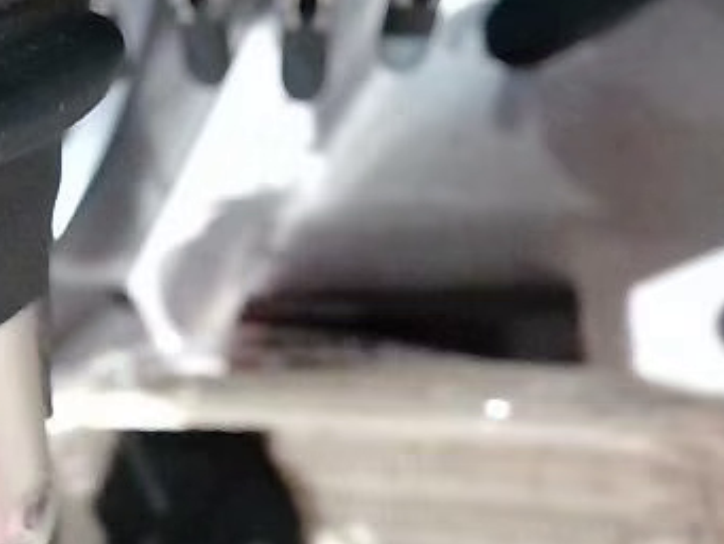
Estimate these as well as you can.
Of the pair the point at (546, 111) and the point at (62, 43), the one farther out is the point at (546, 111).
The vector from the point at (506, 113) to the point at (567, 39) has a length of 6.7 centimeters.
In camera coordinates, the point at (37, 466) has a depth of 9.2 centimeters.
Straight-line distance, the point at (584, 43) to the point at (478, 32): 7.4 centimeters.
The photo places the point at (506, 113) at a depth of 56.2 centimeters.
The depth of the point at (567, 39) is 52.5 centimeters.
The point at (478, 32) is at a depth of 54.2 centimeters.
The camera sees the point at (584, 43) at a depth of 53.5 centimeters.
